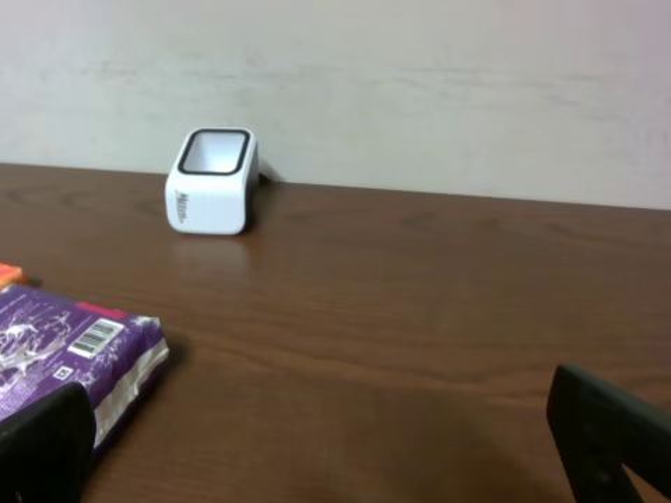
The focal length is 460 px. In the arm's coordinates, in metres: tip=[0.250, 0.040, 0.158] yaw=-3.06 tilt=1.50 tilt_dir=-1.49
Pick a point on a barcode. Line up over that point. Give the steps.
Barcode: at (104, 329)
Going straight down, the gripper lands: below the picture
Offset right in the picture ≈ -0.129 m
Offset up in the picture ≈ 0.155 m
Picture right, in the arm's axes = (cos(yaw), sin(yaw)) = (cos(-3.06), sin(-3.06)) = (-0.997, -0.082)
Picture up, in the arm's axes = (-sin(yaw), cos(yaw)) = (0.082, -0.997)
Move = offset right · picture right + offset up · picture up = -0.129 · (-0.997, -0.082) + 0.155 · (0.082, -0.997) = (0.141, -0.144) m
New position = tip + move = (0.250, 0.040) + (0.141, -0.144) = (0.391, -0.104) m
Length of the move = √(0.141² + (-0.144)²) = 0.202 m
Lined up already (within 0.02 m)? 0.202 ≥ 0.02, so no
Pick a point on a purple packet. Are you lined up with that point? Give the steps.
Purple packet: at (38, 341)
Going straight down, the gripper lands: below the picture
Offset right in the picture ≈ -0.161 m
Offset up in the picture ≈ 0.139 m
Picture right, in the arm's axes = (cos(yaw), sin(yaw)) = (cos(-3.06), sin(-3.06)) = (-0.997, -0.082)
Picture up, in the arm's axes = (-sin(yaw), cos(yaw)) = (0.082, -0.997)
Move = offset right · picture right + offset up · picture up = -0.161 · (-0.997, -0.082) + 0.139 · (0.082, -0.997) = (0.172, -0.125) m
New position = tip + move = (0.250, 0.040) + (0.172, -0.125) = (0.422, -0.085) m
Length of the move = √(0.172² + (-0.125)²) = 0.213 m
Lined up (within 0.02 m)? 0.213 ≥ 0.02, so no
